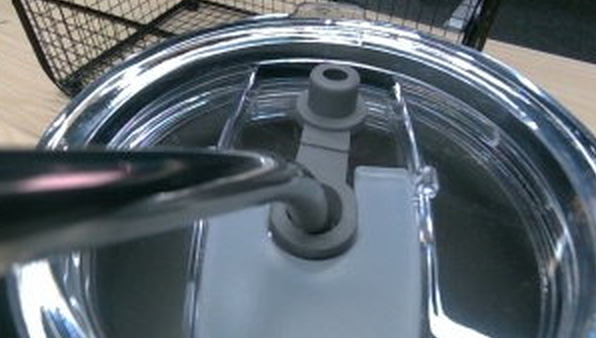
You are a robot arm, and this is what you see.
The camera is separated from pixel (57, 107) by 14.5 inches.
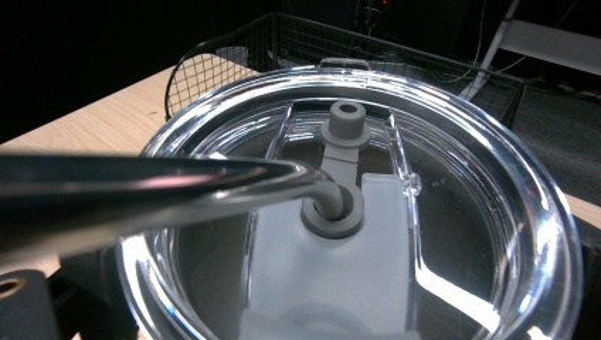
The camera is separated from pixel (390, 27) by 76.3 inches.
